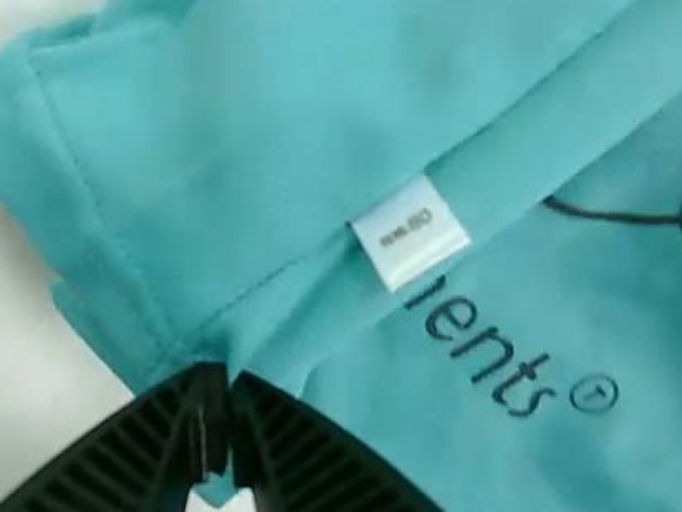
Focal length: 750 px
I'd like to know which is nearer the camera: the point at (307,434) or the small white label at (413,232). point at (307,434)
Is the point at (464,88) further away from the camera than the point at (52,479)? Return a boolean. True
The teal shirt at (398,83) closer than 29 cm to the lens? Return a boolean. True
